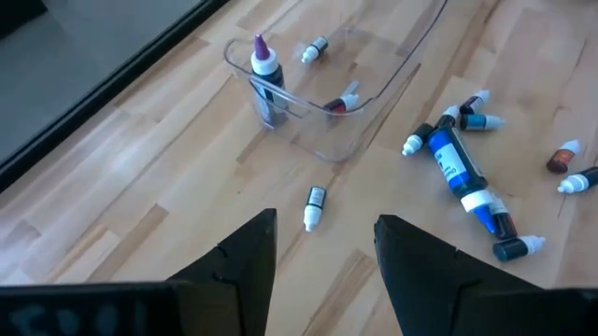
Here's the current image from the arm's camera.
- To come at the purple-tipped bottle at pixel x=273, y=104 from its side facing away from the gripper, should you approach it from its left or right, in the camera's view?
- Left.
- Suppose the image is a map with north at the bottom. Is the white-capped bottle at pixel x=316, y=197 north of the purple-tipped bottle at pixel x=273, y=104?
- Yes.
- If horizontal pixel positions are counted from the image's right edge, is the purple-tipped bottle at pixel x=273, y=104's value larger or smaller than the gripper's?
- Larger.
